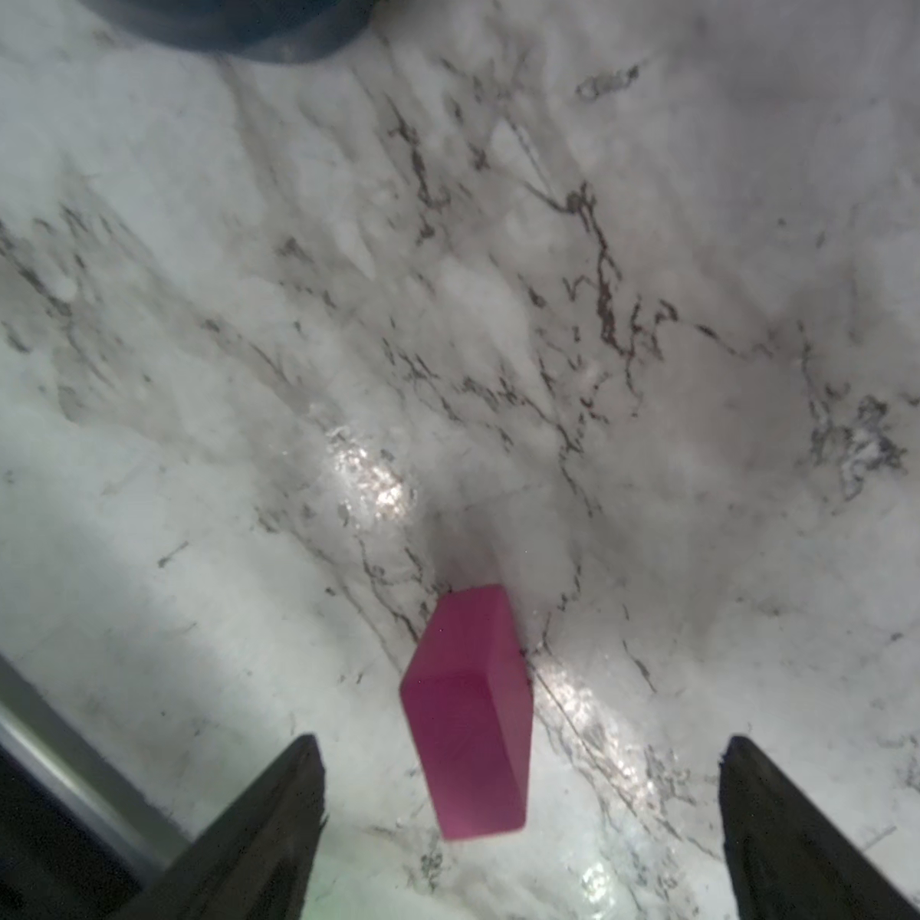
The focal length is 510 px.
[request] Per the end effector's camera, does it need to go up or down to point at the pink block?
[reply] up
[request] Lateral offset, tool tip to the pink block in millimeters?
[reply] left 8 millimeters
[request] Estimate how far from the lens the pink block is. Measure in millimeters.
[reply] 85 millimeters
